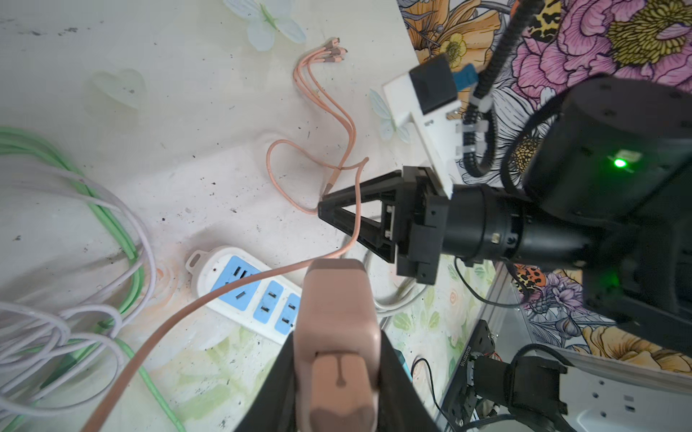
Question: The spot at (443, 164) vs the spot at (336, 183), which is nearer the lens?
Answer: the spot at (443, 164)

Question: Give an estimate of the distance between the spot at (336, 183) and the spot at (282, 359).
Answer: 266 millimeters

Question: Which of the spot at (403, 77) and the spot at (345, 78) is at the greater distance from the camera?
Answer: the spot at (345, 78)

Question: What's the distance from my viewpoint to the spot at (282, 359)?
Answer: 77 millimeters

